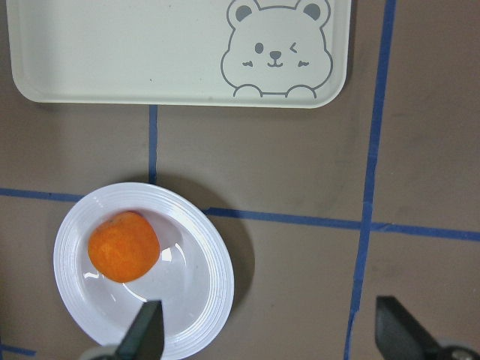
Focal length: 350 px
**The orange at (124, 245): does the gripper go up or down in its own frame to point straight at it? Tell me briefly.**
You'd move down.

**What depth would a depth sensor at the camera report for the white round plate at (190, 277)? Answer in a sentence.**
From where the picture was taken, the white round plate at (190, 277) is about 42.1 centimeters away.

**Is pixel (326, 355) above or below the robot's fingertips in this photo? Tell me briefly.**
In the photo, pixel (326, 355) is below the robot's fingertips.

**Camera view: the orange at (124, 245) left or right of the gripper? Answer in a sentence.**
For alignment with the orange at (124, 245), the direction of travel is left.

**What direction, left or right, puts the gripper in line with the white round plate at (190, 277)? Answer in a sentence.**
To grasp the white round plate at (190, 277), the jaws have to slide left.

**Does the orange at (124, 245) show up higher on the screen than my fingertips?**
Yes.

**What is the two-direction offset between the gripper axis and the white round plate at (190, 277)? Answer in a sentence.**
It's 7.4 centimeters left and 8.9 centimeters down in the gripper's frame.

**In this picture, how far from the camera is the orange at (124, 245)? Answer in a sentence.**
The camera is separated from the orange at (124, 245) by 36.1 centimeters.

